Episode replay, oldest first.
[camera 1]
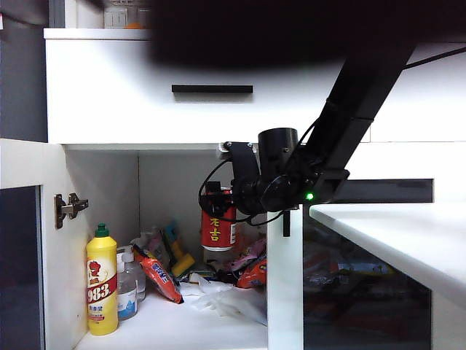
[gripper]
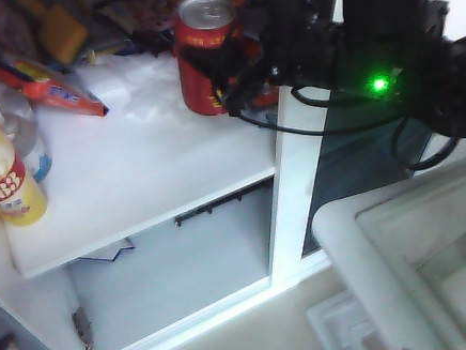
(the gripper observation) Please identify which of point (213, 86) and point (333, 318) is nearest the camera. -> Point (213, 86).
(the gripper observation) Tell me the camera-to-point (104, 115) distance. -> Around 0.794 meters.
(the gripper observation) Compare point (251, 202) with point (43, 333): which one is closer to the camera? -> Point (43, 333).
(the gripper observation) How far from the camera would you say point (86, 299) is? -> Around 1.050 meters.
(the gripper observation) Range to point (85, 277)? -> Around 1.077 meters.
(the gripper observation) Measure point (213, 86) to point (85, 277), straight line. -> Around 0.787 meters.
